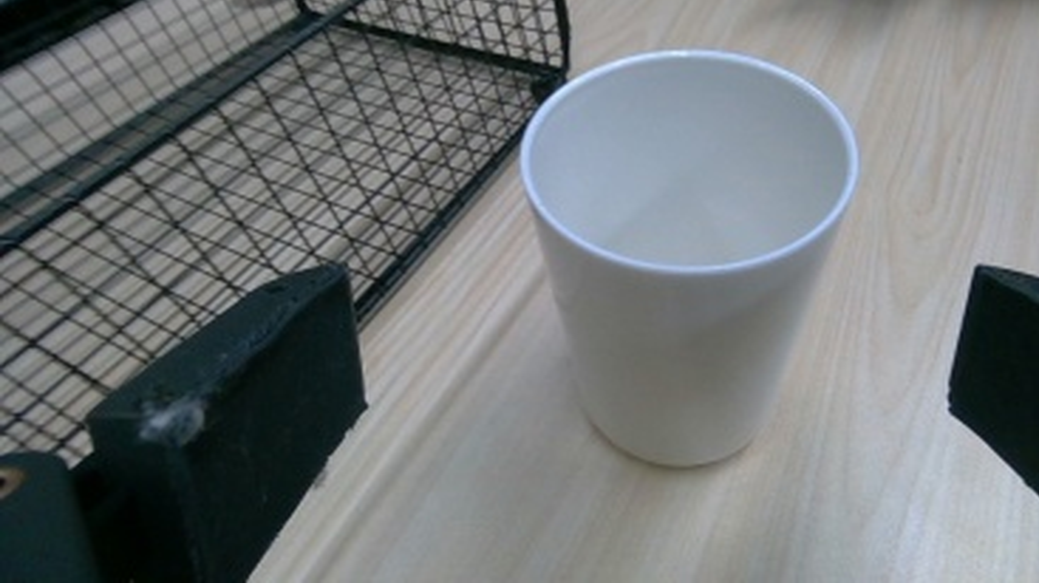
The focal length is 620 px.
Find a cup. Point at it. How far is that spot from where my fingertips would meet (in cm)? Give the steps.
Where the fingertips would meet: pixel (652, 284), depth ≈ 11.4 cm
Cup: pixel (689, 151), depth ≈ 17.6 cm
Ahead = object depth − fingertip depth = 17.6 − 11.4 = 6.2 cm
Right of the fingertips ≈ 1.6 cm
Down from the fingertips ≈ -3.4 cm
Total distance = √(ahead² + right² + down²) = √(6.2² + 1.6² + (-3.4)²) = 7.2 cm
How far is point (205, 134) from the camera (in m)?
0.322
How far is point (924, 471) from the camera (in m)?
0.181
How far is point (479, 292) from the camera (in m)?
0.240
